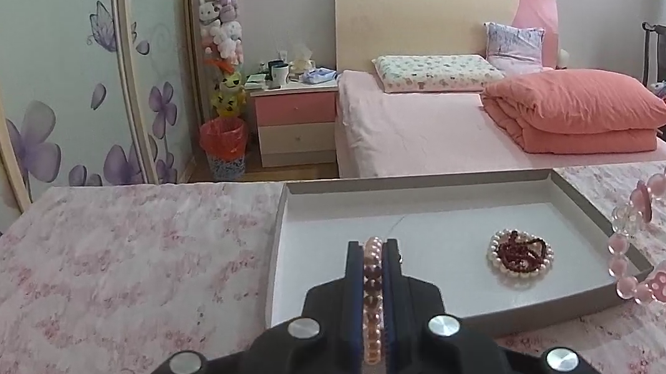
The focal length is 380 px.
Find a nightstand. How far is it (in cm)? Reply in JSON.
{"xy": [295, 116], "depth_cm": 205.0}
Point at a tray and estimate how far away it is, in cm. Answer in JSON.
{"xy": [444, 220], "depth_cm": 40.7}
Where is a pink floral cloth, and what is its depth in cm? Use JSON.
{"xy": [101, 282], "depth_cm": 29.2}
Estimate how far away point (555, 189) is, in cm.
43.9
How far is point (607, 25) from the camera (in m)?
2.457
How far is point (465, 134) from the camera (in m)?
1.460
